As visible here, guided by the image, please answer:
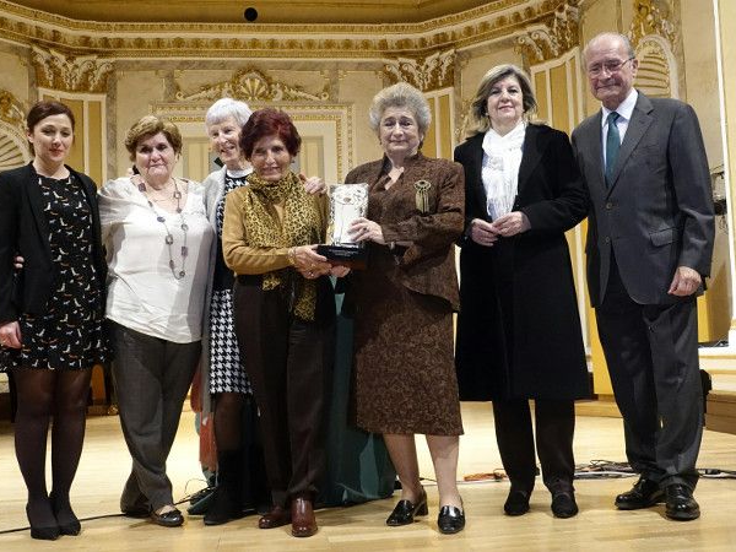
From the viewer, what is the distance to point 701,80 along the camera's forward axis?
22.1ft

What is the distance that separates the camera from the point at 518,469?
295 centimetres

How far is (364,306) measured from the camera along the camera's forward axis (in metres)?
2.83

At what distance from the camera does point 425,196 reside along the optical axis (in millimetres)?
2759

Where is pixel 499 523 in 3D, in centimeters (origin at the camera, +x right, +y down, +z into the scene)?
(43, 80, 280)

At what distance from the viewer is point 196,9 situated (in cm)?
977

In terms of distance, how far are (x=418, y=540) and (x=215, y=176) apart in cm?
156

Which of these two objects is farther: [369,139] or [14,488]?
[369,139]

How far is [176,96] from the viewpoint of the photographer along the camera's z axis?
9734mm

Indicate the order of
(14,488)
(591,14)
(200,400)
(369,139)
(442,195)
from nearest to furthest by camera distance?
(442,195) < (200,400) < (14,488) < (591,14) < (369,139)

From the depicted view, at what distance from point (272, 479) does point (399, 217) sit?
97 centimetres

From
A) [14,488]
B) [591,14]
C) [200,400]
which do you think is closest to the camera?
[200,400]

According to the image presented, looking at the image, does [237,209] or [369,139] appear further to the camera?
[369,139]

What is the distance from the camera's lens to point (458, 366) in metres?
2.96

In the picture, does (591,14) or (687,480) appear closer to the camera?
(687,480)

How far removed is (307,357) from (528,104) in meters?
1.18

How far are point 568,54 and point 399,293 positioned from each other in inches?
262

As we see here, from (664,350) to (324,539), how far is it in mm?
1265

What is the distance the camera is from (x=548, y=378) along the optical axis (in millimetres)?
2812

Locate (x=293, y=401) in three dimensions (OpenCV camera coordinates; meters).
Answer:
(-0.24, 0.41, 2.83)

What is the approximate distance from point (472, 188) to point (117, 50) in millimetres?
7715

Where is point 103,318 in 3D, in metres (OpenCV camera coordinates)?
(-0.92, 0.15, 3.00)

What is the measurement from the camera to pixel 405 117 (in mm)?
2829
